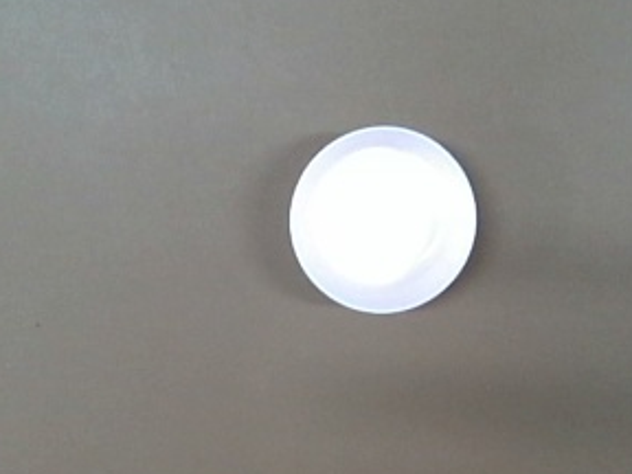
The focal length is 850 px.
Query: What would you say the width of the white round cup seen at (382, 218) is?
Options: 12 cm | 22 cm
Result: 12 cm
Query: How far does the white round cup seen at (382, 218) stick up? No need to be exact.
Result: 2 cm
